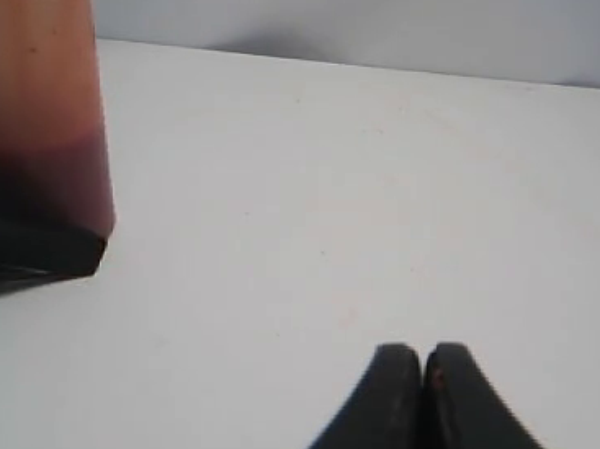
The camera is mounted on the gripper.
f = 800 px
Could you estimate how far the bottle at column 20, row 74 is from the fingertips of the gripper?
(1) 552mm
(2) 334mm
2
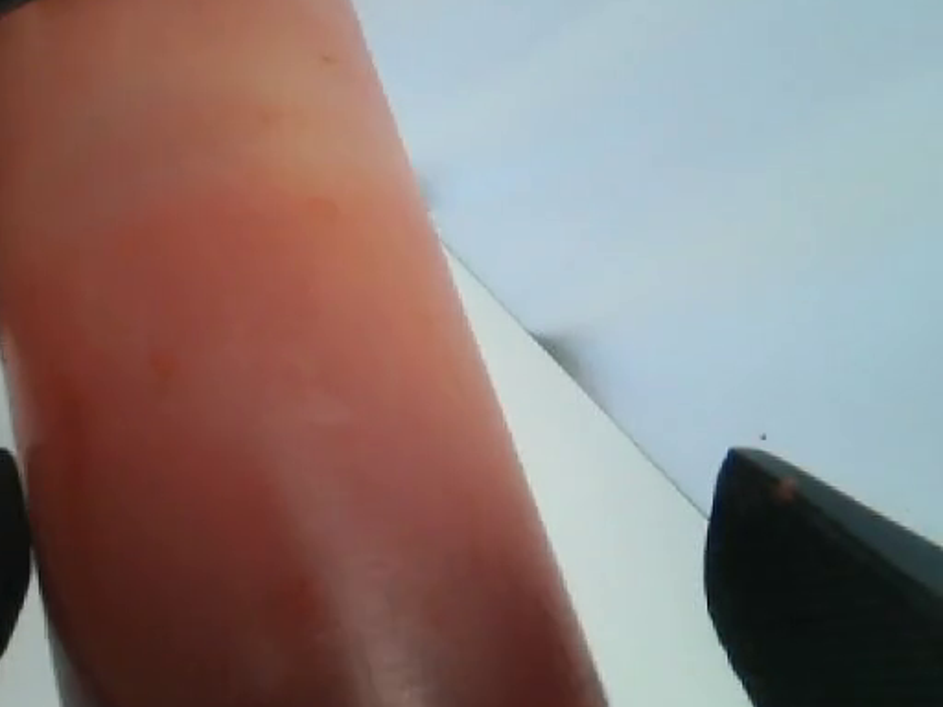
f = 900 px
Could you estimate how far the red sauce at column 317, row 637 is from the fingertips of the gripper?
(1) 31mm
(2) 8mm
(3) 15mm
1
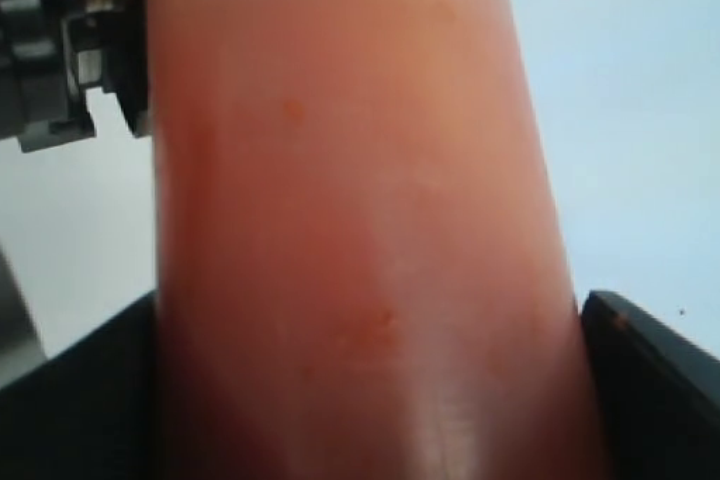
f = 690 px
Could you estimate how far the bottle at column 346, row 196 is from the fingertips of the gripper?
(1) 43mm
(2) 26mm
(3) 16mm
1
